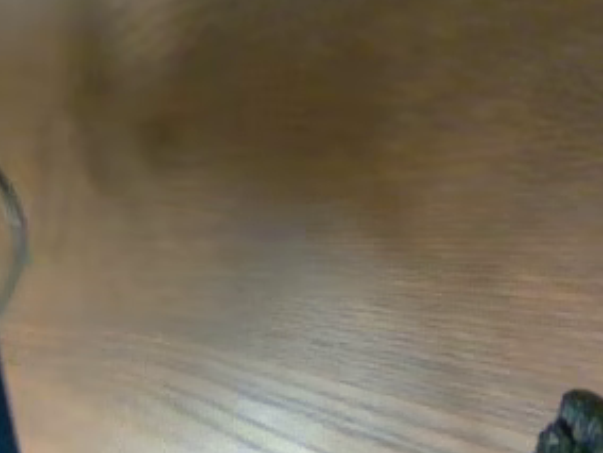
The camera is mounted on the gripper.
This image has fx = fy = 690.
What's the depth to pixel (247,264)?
26.4 cm

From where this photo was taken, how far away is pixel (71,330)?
40.7 cm

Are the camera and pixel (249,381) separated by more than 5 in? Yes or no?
Yes

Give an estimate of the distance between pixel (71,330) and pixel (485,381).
28.4 cm

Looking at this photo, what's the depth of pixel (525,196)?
17.5 cm

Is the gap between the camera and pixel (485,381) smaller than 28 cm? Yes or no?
Yes

